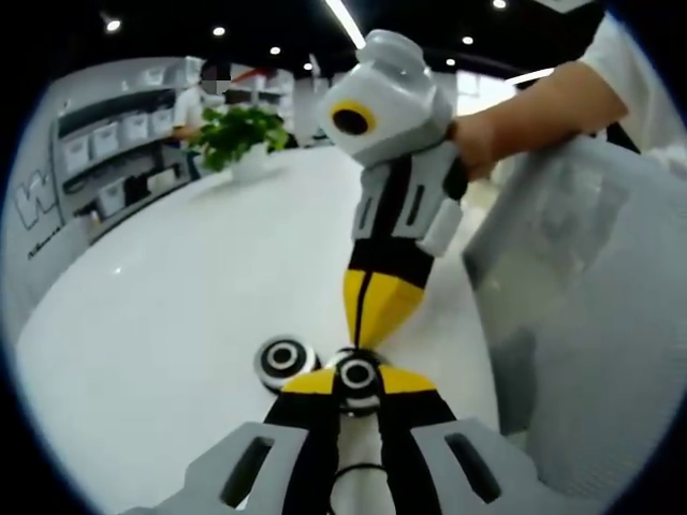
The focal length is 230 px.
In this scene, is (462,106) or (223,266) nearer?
(223,266)

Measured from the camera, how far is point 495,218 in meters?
0.22

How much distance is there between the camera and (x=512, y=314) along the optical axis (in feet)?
0.56

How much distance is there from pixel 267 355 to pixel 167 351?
0.384ft

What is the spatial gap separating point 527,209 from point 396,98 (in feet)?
0.59

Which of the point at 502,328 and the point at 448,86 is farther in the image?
the point at 448,86

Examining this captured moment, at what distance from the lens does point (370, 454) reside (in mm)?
95

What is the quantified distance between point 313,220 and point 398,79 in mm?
282

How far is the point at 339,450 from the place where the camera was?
0.10 m

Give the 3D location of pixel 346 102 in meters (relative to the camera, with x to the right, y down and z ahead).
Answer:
(-0.003, -0.090, 0.104)

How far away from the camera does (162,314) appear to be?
0.612 feet

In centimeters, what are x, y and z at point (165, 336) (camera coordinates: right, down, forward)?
(-18.4, 7.1, 16.2)

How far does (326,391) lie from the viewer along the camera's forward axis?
8.6 cm

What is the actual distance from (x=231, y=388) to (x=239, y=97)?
3716mm

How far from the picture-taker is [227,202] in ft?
1.71

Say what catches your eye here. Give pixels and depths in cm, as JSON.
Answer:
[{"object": "wheel", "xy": [356, 378], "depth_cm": 12.2}]

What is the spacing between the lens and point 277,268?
251 millimetres

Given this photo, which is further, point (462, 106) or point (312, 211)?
point (462, 106)
